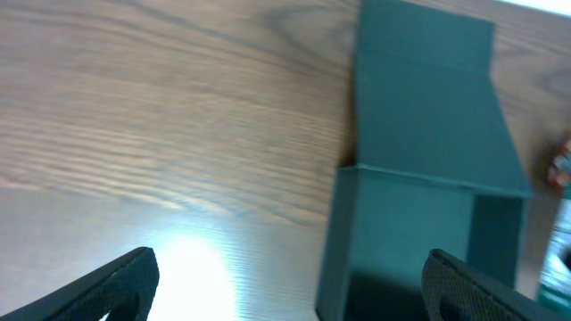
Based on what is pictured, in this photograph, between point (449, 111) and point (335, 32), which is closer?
point (449, 111)

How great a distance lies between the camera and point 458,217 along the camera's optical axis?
39.2cm

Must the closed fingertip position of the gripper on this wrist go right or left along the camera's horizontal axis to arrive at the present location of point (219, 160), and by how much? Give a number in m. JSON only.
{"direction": "left", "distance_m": 0.082}

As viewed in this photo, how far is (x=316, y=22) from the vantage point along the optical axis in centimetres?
38.0

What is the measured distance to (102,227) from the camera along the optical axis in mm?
339

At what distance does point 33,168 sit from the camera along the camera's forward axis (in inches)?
13.12

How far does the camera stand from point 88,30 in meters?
0.346

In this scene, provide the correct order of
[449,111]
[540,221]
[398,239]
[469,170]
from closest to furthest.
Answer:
1. [469,170]
2. [449,111]
3. [398,239]
4. [540,221]

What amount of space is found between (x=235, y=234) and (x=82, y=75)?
0.266 m

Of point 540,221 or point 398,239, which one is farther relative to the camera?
point 540,221

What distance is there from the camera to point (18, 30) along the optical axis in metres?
0.338

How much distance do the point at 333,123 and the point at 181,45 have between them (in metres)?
0.214

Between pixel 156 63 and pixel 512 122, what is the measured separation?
487 millimetres

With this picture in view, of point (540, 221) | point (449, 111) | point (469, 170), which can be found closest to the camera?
point (469, 170)

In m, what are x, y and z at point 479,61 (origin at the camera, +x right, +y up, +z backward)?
(0.271, 0.141, -0.404)

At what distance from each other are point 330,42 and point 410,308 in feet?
1.198

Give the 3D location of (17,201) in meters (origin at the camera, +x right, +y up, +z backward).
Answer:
(-0.311, -0.047, -0.330)

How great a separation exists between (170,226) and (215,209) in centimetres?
5.6

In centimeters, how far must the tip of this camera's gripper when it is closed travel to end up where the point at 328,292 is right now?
26.7

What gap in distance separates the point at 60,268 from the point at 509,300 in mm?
423

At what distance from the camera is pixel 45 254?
33.1 centimetres

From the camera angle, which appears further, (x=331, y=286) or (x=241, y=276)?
(x=241, y=276)

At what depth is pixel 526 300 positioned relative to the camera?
0.201ft

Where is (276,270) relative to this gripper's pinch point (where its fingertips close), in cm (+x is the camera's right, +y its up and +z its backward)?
(-1.3, -10.3, -26.6)

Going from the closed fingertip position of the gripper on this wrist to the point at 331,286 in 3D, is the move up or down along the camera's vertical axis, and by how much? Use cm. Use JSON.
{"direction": "down", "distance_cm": 10.7}

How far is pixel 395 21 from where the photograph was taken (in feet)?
1.287

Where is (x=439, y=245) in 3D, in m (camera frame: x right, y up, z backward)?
(0.204, -0.114, -0.387)
